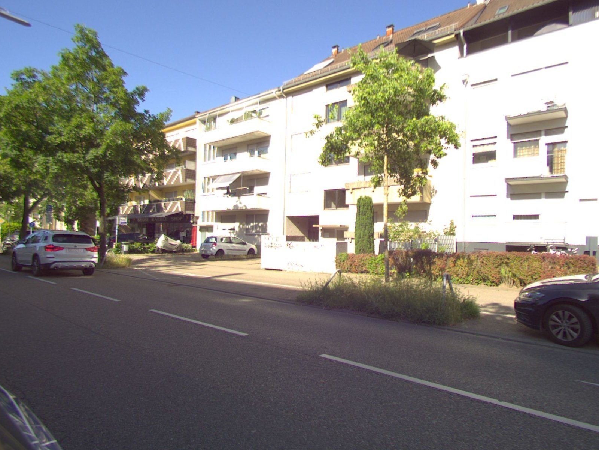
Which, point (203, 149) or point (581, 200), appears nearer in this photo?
point (581, 200)

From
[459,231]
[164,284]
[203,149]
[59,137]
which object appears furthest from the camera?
[203,149]

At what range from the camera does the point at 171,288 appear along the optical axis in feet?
39.9

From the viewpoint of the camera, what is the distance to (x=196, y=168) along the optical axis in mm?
33639

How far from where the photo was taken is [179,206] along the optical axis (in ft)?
109

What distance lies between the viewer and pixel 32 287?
11.1 metres

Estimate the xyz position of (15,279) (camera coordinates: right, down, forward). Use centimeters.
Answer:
(-987, 183, 1345)

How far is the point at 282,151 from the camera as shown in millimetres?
27058

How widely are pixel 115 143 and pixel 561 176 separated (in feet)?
63.7

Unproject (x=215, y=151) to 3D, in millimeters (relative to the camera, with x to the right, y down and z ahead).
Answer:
(-7258, -6152, 32488)

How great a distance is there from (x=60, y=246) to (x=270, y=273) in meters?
8.10

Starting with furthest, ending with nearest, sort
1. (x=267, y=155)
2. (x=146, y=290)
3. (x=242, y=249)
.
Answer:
(x=267, y=155) → (x=242, y=249) → (x=146, y=290)

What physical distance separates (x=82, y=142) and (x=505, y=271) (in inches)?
746

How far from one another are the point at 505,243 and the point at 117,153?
735 inches

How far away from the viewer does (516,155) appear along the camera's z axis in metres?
17.9

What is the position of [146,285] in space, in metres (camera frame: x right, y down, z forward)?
(-5.11, 1.99, 12.78)

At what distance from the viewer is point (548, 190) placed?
16.0m

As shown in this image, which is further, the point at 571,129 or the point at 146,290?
the point at 571,129

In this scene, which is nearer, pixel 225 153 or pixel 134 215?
pixel 225 153

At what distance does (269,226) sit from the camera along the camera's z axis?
2758 cm

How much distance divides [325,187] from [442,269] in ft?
44.6

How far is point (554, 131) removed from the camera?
52.7 ft

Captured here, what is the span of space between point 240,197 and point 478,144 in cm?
1652
